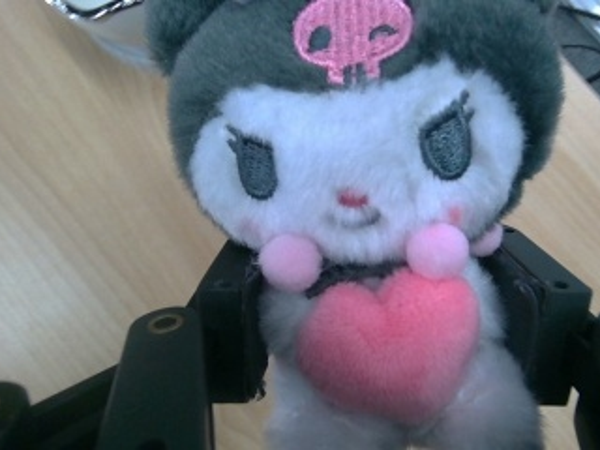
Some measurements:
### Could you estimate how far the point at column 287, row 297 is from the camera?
0.080 m.

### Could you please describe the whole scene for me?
A soft plush character with a white face and a dark hood bearing a pink skull sits between the black jaws of a gripper. It has a fluffy pink heart on its front and pink pom-poms at its neck. Behind it is a light wood-grain surface, with part of a shiny-edged object at the top left and some dark cables at the top right.

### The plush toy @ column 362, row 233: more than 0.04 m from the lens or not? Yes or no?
Yes.

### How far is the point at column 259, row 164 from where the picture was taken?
0.072 m.

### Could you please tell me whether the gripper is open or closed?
Open, around a soft toy

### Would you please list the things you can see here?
Plush toy, gripper fingers, wooden surface, partly visible shiny object, dark cables

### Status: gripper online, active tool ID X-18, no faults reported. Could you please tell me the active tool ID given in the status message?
The active tool ID is X-18.

